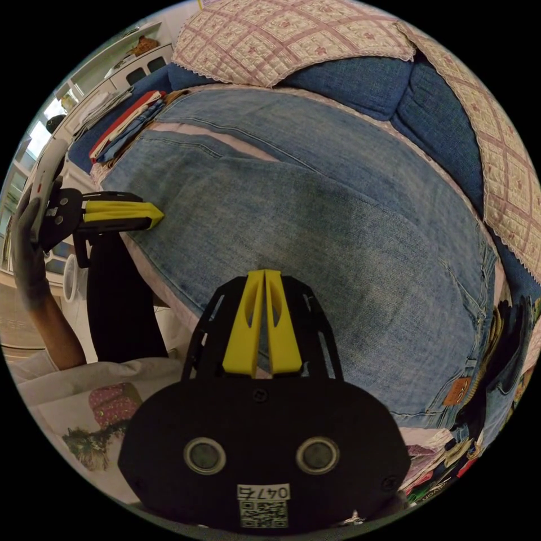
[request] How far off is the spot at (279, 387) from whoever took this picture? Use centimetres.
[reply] Roughly 4.7 cm
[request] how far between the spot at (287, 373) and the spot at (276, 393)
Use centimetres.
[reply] Roughly 1.4 cm
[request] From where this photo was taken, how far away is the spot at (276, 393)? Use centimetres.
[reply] Roughly 4.6 cm
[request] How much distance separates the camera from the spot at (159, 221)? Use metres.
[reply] Roughly 0.175 m
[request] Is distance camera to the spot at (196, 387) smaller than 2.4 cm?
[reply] No
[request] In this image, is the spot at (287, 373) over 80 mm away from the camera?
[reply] No
